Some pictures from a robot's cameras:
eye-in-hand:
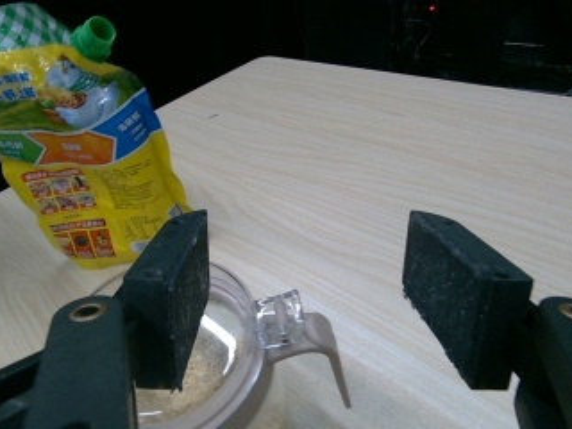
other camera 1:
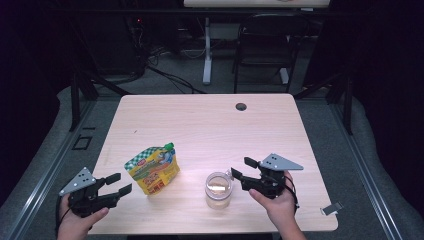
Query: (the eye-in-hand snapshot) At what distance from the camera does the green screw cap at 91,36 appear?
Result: 22.7 cm.
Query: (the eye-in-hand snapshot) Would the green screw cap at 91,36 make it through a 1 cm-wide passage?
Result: No.
